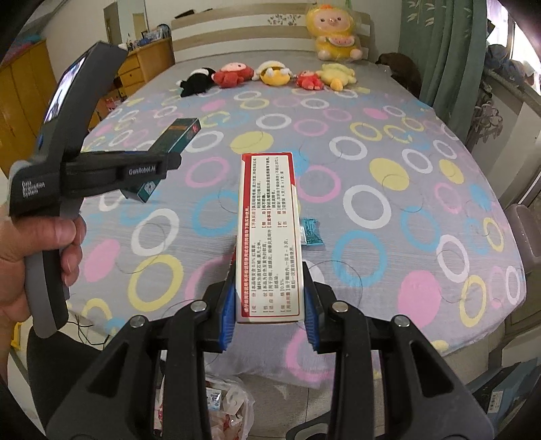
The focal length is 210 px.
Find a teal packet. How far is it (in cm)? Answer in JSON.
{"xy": [310, 237], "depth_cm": 32.7}
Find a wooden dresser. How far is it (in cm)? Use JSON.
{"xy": [147, 61], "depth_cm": 114.4}
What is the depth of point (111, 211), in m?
0.395
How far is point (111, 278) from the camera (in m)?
0.295
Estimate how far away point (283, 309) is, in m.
0.087
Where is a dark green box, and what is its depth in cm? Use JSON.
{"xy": [181, 132], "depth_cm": 20.7}
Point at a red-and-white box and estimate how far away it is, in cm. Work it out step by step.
Location: (269, 260)
Edges: (237, 238), (300, 237)
Apparent span = √((300 - 237)² + (238 - 237)²) = 63 px
Physical span ≈ 3.1 cm
Distance from the camera = focal length · physical span / apparent span = 210 · 3.1 / 63 = 10.3 cm
